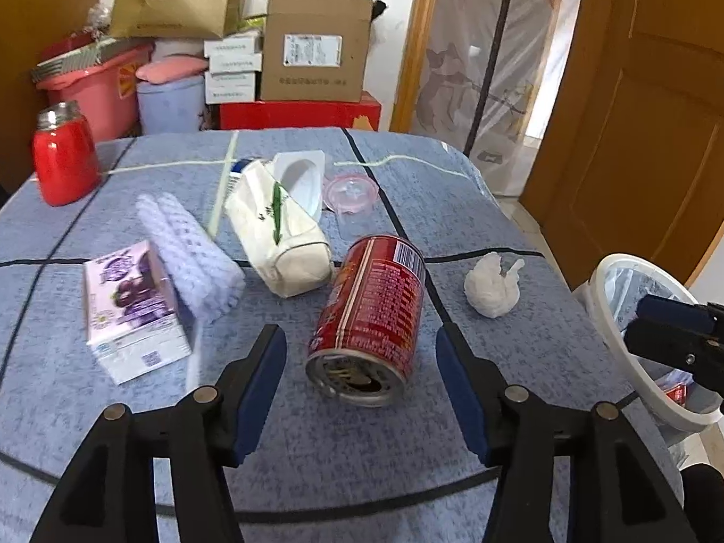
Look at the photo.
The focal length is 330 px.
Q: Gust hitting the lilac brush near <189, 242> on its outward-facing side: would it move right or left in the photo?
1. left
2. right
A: 2
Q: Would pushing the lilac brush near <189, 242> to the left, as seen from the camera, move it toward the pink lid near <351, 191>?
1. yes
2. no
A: 2
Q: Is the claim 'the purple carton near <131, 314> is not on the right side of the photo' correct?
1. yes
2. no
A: 1
